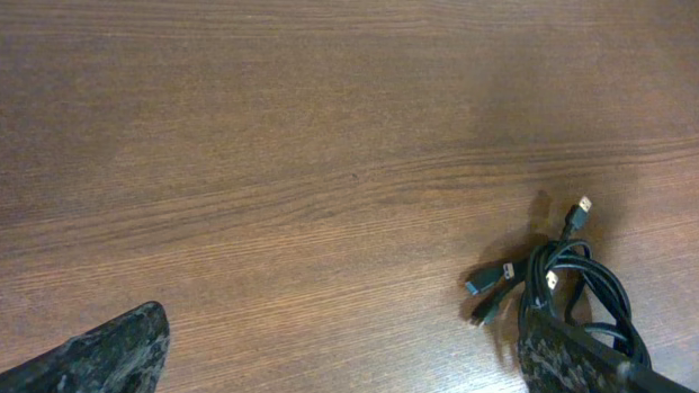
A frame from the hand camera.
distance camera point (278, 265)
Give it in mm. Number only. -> 281
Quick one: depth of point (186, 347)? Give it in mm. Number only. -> 252
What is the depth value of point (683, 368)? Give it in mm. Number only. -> 346
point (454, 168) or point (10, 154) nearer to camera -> point (10, 154)
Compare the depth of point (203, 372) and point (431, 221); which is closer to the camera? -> point (203, 372)
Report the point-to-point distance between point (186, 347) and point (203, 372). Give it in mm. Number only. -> 21
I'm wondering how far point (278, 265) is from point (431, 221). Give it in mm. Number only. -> 136
